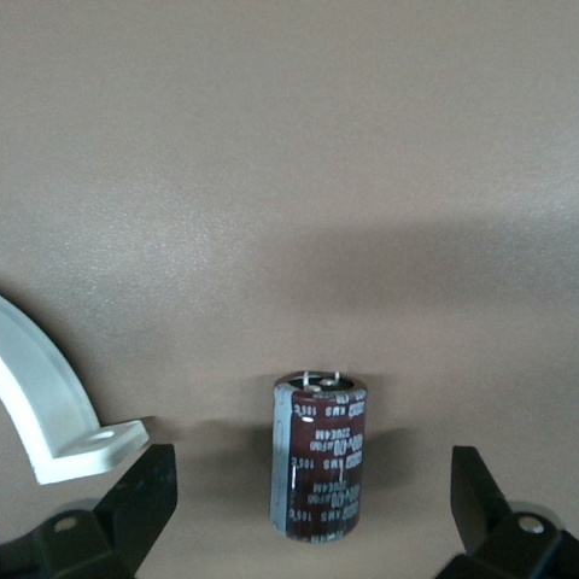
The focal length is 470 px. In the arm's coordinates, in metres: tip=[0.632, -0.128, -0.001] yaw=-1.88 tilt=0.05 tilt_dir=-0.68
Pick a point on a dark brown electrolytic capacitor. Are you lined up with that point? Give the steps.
Dark brown electrolytic capacitor: pixel (319, 460)
Going straight down, the gripper lands at: (313, 471)
Error right in the image ≈ 0.003 m
Error up in the image ≈ 0.014 m
Image right, in the arm's axes = (cos(yaw), sin(yaw)) = (cos(-1.88), sin(-1.88)) = (-0.304, -0.953)
Image up, in the arm's axes = (-sin(yaw), cos(yaw)) = (0.953, -0.304)
Move = error right · image right + error up · image up = 0.003 · (-0.304, -0.953) + 0.014 · (0.953, -0.304) = (0.012, -0.007) m
Target = tip + move = (0.632, -0.128) + (0.012, -0.007) = (0.644, -0.135) m
Distance to move = √(0.012² + (-0.007)²) = 0.014 m
Lined up (within 0.02 m)? 0.014 < 0.02, so yes
